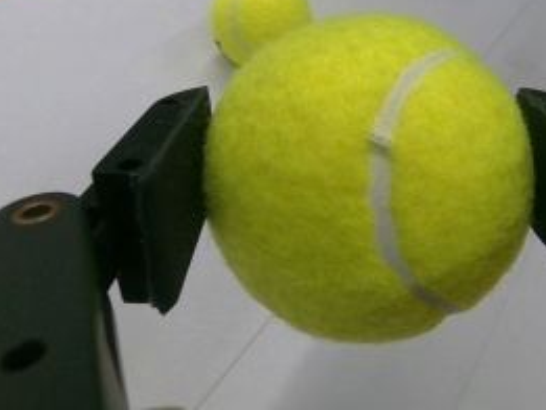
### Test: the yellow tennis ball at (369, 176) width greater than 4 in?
no

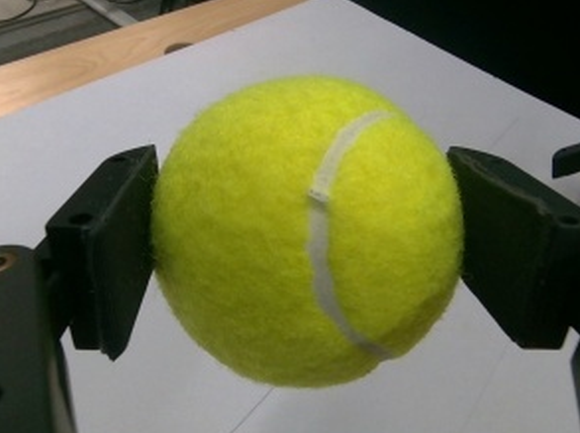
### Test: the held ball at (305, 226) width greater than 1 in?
yes

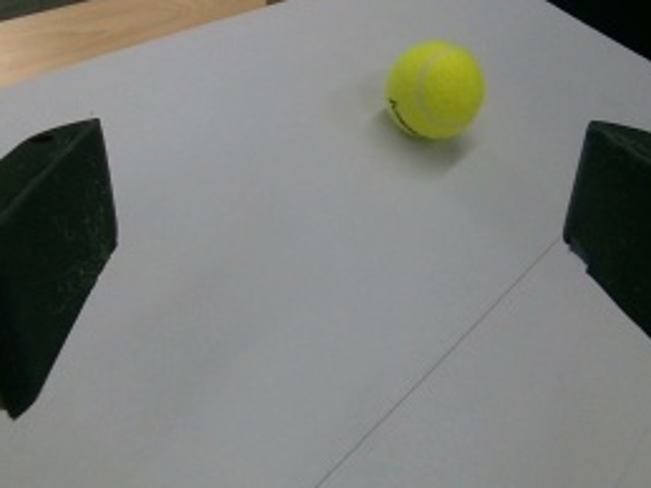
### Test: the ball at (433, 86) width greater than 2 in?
yes

